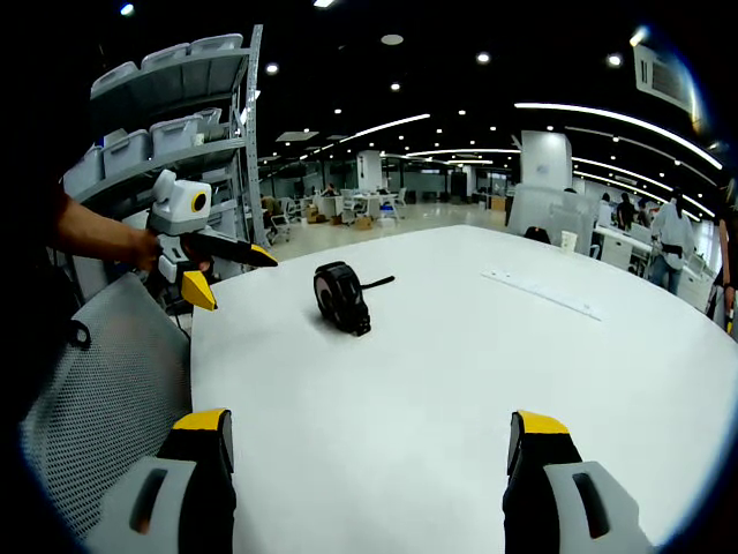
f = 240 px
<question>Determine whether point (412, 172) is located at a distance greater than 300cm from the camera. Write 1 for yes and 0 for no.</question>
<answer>1</answer>
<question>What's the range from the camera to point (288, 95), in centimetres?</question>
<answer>About 293.4cm.</answer>
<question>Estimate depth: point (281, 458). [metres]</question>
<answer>About 0.159m.</answer>
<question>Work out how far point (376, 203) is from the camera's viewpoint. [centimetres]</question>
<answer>About 474.1cm.</answer>
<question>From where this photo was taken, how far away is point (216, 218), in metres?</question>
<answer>About 0.999m.</answer>
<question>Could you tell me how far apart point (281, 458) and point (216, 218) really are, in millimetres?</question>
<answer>About 1214mm.</answer>
